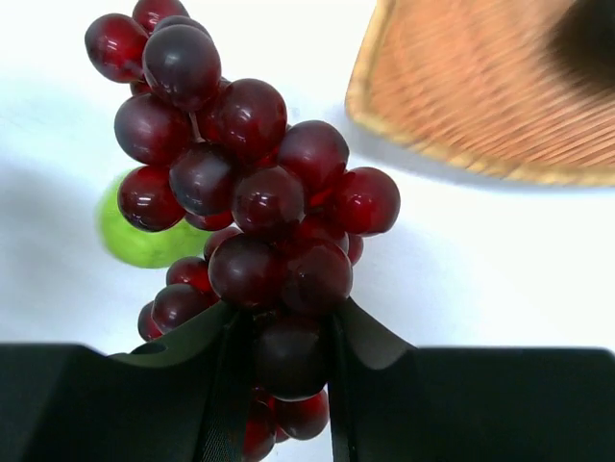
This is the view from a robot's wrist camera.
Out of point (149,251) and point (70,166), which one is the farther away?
Point (70,166).
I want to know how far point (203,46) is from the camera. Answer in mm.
100 mm.
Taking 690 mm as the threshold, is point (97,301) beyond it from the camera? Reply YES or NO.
NO.
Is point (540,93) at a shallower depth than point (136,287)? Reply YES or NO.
YES.
